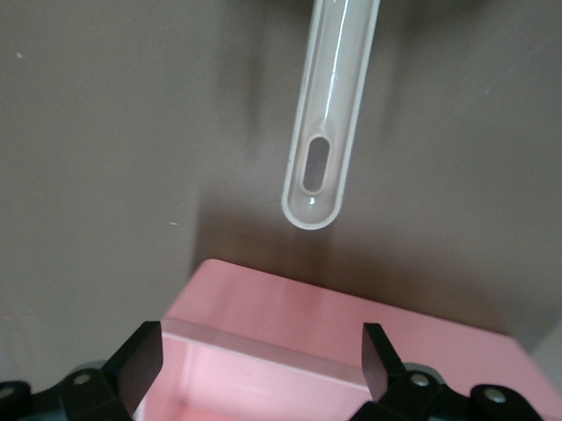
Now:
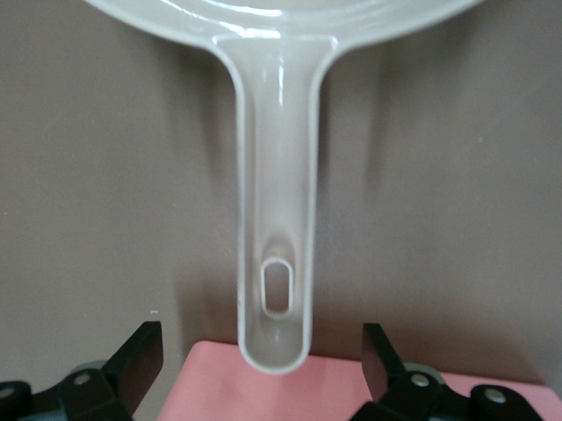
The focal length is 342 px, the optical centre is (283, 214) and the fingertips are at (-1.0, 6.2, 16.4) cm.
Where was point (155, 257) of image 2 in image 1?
[187, 168]
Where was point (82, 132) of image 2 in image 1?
[148, 35]
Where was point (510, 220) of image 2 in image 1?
[500, 169]
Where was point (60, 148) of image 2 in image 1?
[124, 48]
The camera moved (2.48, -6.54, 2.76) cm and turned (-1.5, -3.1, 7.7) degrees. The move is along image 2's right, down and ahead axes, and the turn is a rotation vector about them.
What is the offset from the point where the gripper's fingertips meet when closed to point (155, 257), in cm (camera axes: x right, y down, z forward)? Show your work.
Same point in image 1: (187, 168)
Lens distortion: small
Without the rotation = (187, 168) rotated by (1.5, 3.1, -7.7) degrees = (201, 172)
Shift in y = 172 − 257 = -85 px
Pixels from centre = 172 − 214 = -42 px
Depth = (focal length × move down − pixels from centre × move ahead) / shift = (342 × (-6.54) − (-42) × 2.76) / (-85) = (-2236.68 − (-115.92)) / (-85) = -2120.76 / (-85) = 25.0 cm
Right of the camera = (x − centre x) × depth / focal length = (155 − 283) × 25.0 / 342 = -9.4 cm
Down from the camera = (y − centre y) × depth / focal length = (257 − 214) × 25.0 / 342 = 3.1 cm
Offset = (right, down, depth) − fingertips = (-9.4, 3.1, 25.0) − (-1.0, 6.2, 16.4) = (-8.4, -3.1, 8.6) cm
If I closed now, would that point be between the fingertips? no
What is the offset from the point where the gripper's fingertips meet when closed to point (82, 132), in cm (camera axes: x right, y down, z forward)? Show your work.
Same point in image 1: (148, 35)
Lens distortion: small
Without the rotation = (148, 35) rotated by (1.5, 3.1, -7.7) degrees = (144, 46)
Shift in y = 46 − 132 = -86 px
Pixels from centre = 46 − 214 = -168 px
Depth = (focal length × move down − pixels from centre × move ahead) / shift = (342 × (-6.54) − (-168) × 2.76) / (-86) = (-2236.68 − (-463.68)) / (-86) = -1773 / (-86) = 20.6 cm
Right of the camera = (x − centre x) × depth / focal length = (82 − 283) × 20.6 / 342 = -12.1 cm
Down from the camera = (y − centre y) × depth / focal length = (132 − 214) × 20.6 / 342 = -4.9 cm
Offset = (right, down, depth) − fingertips = (-12.1, -4.9, 20.6) − (-1.0, 6.2, 16.4) = (-11.1, -11.1, 4.2) cm
If I closed now, would that point be between the fingertips? no
